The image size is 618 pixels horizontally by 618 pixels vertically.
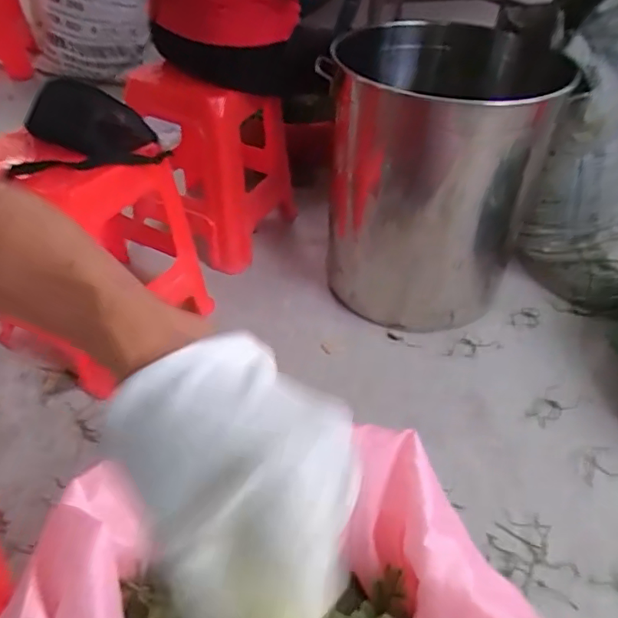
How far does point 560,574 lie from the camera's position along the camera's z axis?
3.094ft

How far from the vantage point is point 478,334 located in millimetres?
1323

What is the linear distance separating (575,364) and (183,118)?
1.086 metres

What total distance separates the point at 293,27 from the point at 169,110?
0.370 meters

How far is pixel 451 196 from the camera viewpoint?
1.351 m

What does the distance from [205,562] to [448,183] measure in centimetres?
124.6

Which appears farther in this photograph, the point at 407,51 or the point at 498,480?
the point at 407,51

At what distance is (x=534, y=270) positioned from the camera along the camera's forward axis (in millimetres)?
1450

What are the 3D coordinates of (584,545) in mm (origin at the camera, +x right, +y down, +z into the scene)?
(489, 420, 987)

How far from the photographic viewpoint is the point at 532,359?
1263mm

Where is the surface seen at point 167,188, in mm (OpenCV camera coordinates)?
(-327, -279, 1284)

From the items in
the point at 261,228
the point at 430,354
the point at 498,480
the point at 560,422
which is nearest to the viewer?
the point at 498,480

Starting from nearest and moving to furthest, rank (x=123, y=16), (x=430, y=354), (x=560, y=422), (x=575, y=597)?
(x=575, y=597) < (x=560, y=422) < (x=430, y=354) < (x=123, y=16)

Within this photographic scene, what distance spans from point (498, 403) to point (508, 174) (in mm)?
498

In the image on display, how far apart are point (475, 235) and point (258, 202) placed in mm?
687

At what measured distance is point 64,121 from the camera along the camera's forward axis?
110.0 cm

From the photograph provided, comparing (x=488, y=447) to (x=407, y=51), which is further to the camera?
(x=407, y=51)

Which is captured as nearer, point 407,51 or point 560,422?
point 560,422

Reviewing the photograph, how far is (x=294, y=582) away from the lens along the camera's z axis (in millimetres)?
162

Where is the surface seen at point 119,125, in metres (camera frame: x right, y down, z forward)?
(-0.356, -0.345, 1.045)

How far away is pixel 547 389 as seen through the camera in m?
1.205

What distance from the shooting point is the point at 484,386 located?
4.068ft

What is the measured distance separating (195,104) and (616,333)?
1.126 metres
